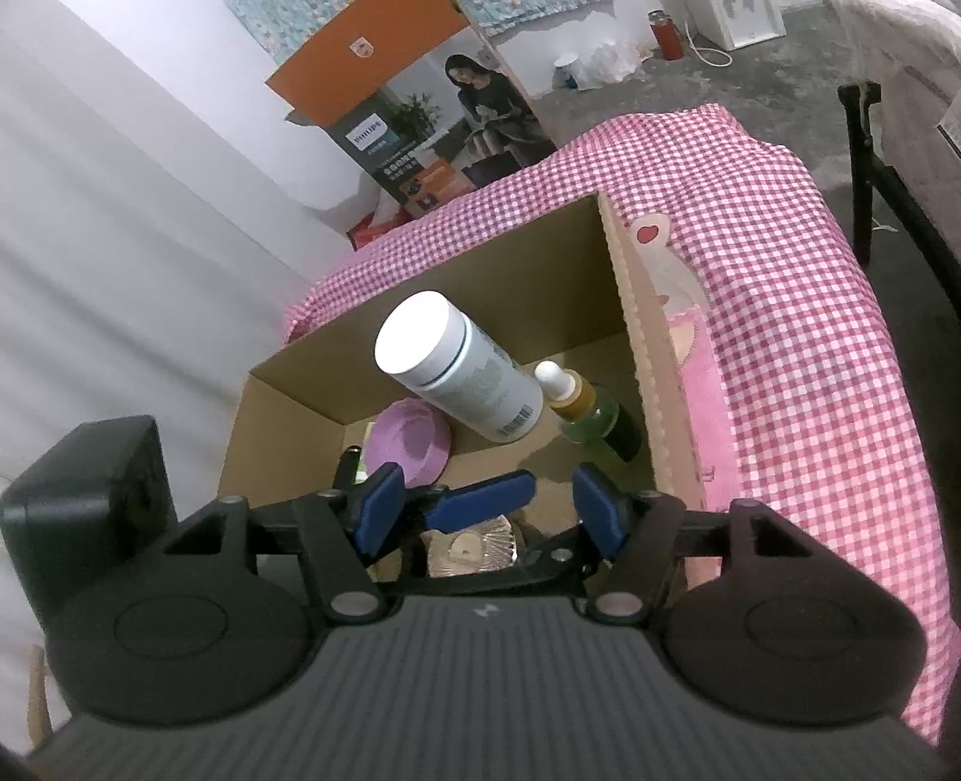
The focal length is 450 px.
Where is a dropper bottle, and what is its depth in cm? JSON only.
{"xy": [588, 413], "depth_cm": 20.9}
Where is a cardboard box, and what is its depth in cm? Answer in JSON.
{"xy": [562, 286], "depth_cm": 26.5}
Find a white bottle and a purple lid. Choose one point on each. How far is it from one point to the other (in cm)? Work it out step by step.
White bottle: pixel (428, 345), depth ≈ 22.8 cm
Purple lid: pixel (408, 435), depth ≈ 33.0 cm
Difference in the image plane ≈ 6.6 cm
Depth difference = 33.0 - 22.8 = 10.2 cm
Total distance = sqrt(difference in the image plane^2 + depth difference^2) = sqrt(6.6^2 + 10.2^2) = 12.1 cm
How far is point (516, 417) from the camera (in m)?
0.28
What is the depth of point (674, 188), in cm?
31.4
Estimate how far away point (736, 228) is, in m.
0.27
